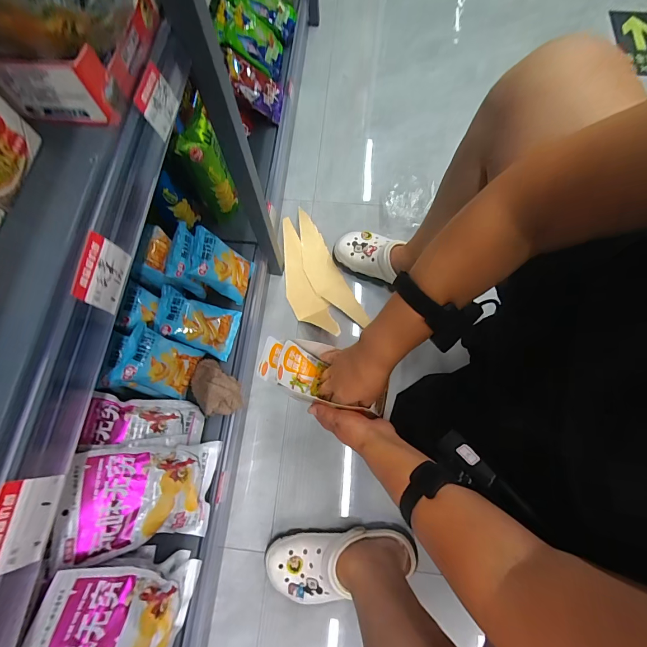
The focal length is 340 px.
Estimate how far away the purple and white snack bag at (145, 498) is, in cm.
50.8
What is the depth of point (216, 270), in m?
0.601
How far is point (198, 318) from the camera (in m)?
0.591
